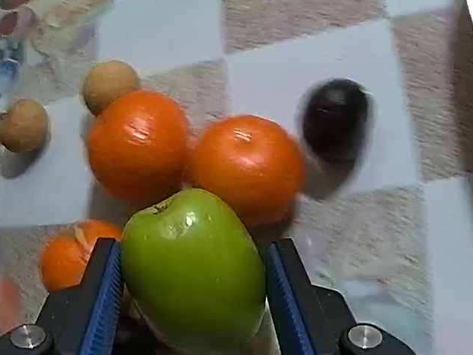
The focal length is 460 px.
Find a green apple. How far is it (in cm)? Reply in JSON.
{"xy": [194, 275], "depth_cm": 10.6}
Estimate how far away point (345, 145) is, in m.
0.135
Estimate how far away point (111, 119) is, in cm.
15.9
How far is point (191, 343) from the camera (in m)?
0.113
